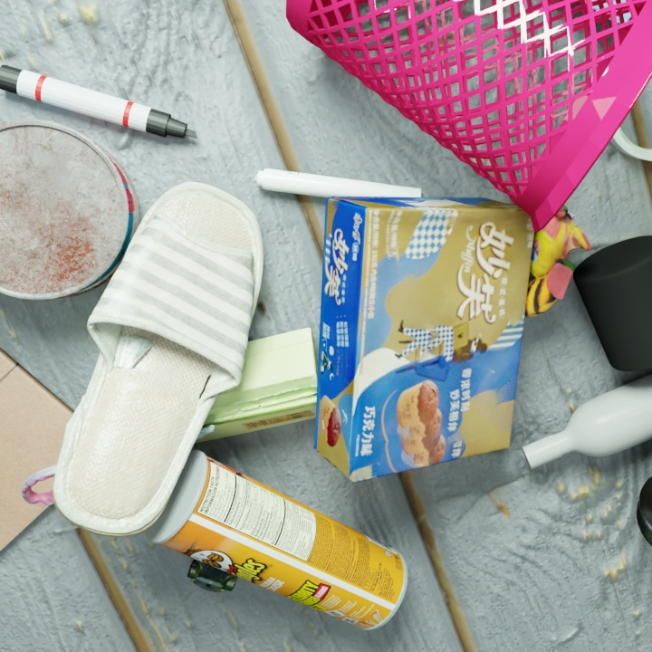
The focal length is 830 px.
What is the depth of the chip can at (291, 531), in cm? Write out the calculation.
Opposite edges: (172, 495), (400, 605)
Physical size across the line of sight: about 20.8 cm
Size in the image = sqrt((400 - 172)^2 + (605 - 495)^2) = 253 px
Distance = focal length * physical size / size in the image = 830 * 20.8 / 253 = 68.2 cm
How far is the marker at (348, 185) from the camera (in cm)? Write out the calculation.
Opposite edges: (255, 175), (419, 196)
Physical size across the line of sight: about 13.3 cm
Size in the image = sqrt((419 - 255)^2 + (196 - 175)^2) = 165 px
Distance = focal length * physical size / size in the image = 830 * 13.3 / 165 = 66.9 cm
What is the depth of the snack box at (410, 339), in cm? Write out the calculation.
Opposite edges: (419, 198), (419, 468)
Physical size across the line of sight: about 21.2 cm
Size in the image = 468 - 198 = 270 px
Distance = focal length * physical size / size in the image = 830 * 21.2 / 270 = 65.2 cm
